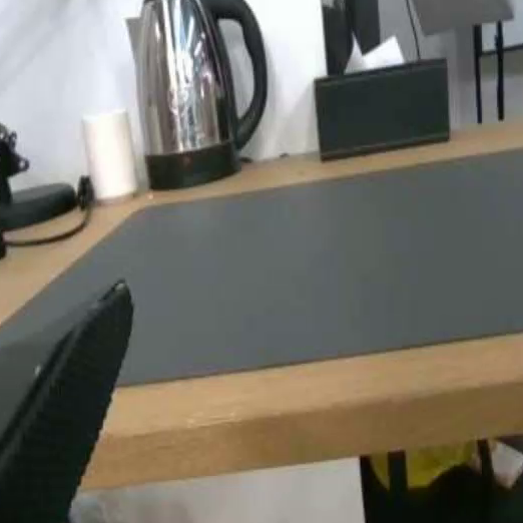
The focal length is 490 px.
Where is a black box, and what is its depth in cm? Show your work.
Position in the image: (391, 108)
Opposite edges: (318, 120), (447, 98)
Apparent size = √((447 − 318)² + (120 − 98)²) = 131 px
True size ≈ 19.7 cm
Depth = focal length × true size ÷ apparent size = 490 × 19.7 ÷ 131 = 73.7 cm
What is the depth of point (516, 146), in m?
0.62
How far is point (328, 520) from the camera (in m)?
1.01
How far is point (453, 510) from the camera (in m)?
1.14
